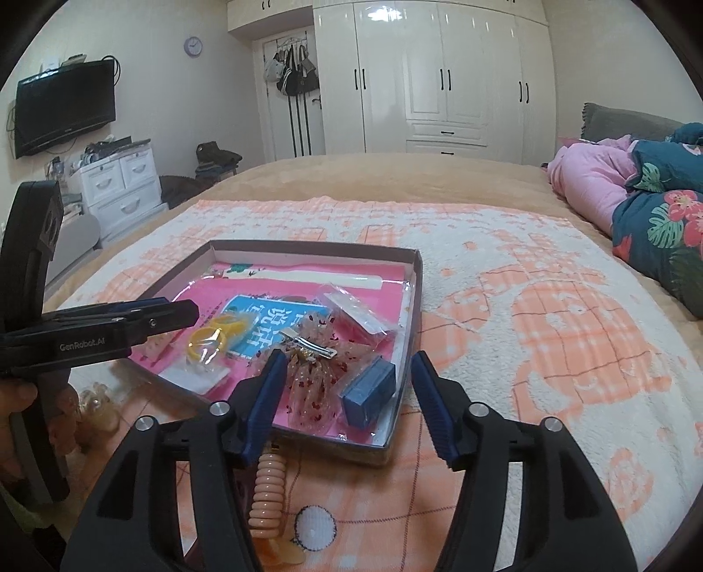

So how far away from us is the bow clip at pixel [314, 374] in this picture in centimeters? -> About 17.6 cm.
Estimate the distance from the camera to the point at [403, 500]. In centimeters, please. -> About 12.0 cm.
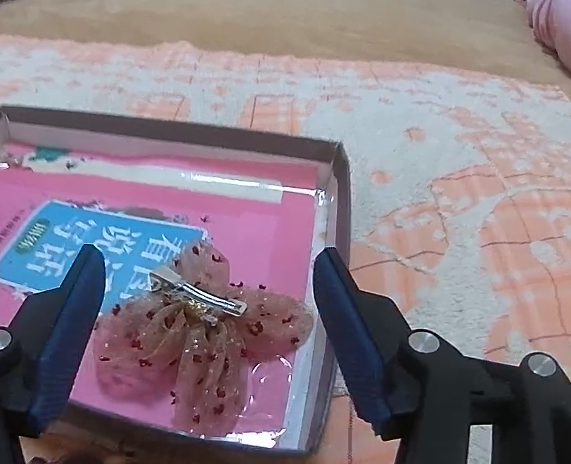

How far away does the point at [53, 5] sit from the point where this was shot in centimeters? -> About 84.5 cm.
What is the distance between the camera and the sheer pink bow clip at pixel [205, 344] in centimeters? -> About 18.6 cm.
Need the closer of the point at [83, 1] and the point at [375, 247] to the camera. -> The point at [375, 247].
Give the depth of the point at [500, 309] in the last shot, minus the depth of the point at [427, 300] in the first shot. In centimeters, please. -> -3.8 cm.
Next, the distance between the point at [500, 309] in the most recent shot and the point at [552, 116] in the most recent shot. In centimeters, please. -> About 37.9 cm.
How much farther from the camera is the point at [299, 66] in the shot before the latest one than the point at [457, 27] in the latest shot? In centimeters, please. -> 142.3 cm.
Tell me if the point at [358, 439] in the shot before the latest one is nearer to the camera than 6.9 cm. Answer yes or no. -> No.
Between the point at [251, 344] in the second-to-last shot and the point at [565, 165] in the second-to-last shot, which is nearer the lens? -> The point at [251, 344] in the second-to-last shot.
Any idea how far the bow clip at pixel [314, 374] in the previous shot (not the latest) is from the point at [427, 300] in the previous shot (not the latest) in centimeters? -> About 15.1 cm.
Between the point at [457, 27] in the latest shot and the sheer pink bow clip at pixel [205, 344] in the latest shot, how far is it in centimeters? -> About 95.6 cm.
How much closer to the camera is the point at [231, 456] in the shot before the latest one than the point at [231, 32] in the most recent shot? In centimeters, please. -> 59.2 cm.
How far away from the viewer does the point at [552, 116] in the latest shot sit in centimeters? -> About 47.8 cm.
